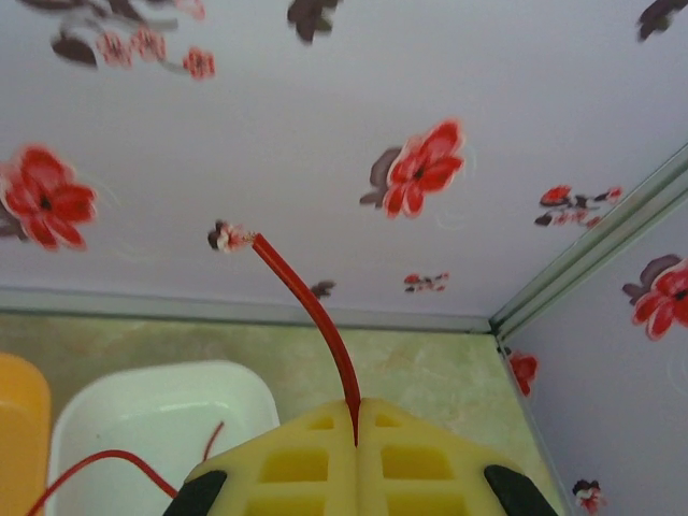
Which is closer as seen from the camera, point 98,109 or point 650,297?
point 98,109

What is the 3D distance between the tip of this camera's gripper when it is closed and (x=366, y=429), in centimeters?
1.7

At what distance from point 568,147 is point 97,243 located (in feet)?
1.541

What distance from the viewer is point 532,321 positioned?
62.3cm

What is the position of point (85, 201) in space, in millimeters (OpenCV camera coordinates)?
(-228, -50, 362)

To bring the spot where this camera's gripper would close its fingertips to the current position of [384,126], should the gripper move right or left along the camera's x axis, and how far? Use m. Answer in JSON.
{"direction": "right", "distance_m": 0.030}

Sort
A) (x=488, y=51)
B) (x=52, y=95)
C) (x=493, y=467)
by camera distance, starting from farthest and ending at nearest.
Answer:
1. (x=488, y=51)
2. (x=52, y=95)
3. (x=493, y=467)

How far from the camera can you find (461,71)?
330 mm

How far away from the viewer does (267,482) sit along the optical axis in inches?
2.62

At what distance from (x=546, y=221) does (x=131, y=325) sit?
480 mm

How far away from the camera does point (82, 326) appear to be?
16.23 inches

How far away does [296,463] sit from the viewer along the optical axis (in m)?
0.072

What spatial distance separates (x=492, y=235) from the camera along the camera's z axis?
500mm

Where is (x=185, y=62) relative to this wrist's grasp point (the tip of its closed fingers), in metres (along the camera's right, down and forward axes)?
(-0.114, -0.173, 0.197)

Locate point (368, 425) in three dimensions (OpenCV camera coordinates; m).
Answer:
(0.004, 0.031, 0.078)

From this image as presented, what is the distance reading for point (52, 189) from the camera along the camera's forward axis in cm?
34.8

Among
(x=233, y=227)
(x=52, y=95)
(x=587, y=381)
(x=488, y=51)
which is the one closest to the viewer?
(x=52, y=95)

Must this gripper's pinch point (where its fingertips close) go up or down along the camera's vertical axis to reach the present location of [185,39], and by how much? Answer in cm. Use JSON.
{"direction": "up", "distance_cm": 18.4}

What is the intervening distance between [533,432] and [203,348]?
42.9 centimetres

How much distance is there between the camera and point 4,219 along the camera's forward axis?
1.186 feet

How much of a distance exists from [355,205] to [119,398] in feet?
0.895

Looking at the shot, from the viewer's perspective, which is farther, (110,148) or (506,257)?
(506,257)

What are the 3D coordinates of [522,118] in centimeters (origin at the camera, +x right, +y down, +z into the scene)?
(15.9, -12.6, 37.5)

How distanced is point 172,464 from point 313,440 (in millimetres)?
355

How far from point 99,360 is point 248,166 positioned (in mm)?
236

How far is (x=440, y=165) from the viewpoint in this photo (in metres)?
0.402

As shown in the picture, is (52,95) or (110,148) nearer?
(52,95)
